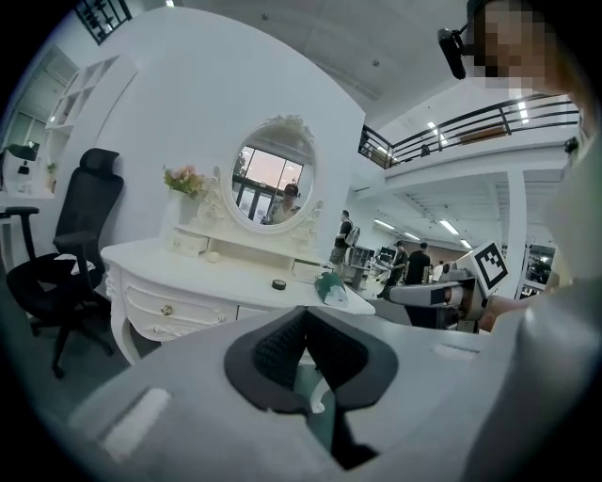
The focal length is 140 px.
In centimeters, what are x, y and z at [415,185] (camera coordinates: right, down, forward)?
(214.5, -99.0, 221.2)

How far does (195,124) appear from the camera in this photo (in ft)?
1.820

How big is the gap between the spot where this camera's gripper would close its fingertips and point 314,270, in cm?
50.8

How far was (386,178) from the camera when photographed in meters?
2.824

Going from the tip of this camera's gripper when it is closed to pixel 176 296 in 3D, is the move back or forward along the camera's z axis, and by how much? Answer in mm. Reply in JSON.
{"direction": "forward", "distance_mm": 182}

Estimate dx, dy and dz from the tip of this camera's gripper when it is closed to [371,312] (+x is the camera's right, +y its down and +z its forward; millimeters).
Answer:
(247, 224, 356)

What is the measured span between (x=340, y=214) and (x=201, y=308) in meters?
0.856

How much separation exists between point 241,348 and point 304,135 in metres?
0.928

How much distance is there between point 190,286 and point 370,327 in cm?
41.4

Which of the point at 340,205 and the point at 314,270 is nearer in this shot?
the point at 314,270

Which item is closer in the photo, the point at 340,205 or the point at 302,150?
the point at 302,150

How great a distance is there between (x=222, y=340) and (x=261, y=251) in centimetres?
67.9

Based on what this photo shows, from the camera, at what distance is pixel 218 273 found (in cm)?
43.4

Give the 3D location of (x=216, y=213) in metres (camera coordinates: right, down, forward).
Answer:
(-0.435, -0.124, 0.652)

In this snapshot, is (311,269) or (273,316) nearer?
(273,316)

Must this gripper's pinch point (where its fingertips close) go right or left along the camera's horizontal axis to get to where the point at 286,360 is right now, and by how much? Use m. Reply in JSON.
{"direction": "left", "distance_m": 0.019}

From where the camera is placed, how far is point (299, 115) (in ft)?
2.277

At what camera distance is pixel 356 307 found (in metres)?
0.456

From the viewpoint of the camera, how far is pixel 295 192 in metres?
0.800

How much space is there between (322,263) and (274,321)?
2.149 feet

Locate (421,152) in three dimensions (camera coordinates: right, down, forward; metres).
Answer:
(2.538, -1.810, 2.233)

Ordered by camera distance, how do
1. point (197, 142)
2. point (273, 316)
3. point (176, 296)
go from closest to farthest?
point (273, 316), point (176, 296), point (197, 142)

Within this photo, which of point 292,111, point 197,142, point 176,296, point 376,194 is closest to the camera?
point 176,296

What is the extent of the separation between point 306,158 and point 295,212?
32.8cm

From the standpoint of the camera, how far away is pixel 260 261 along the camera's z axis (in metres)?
0.722

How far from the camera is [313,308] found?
0.105 meters

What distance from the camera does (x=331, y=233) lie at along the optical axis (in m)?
0.894
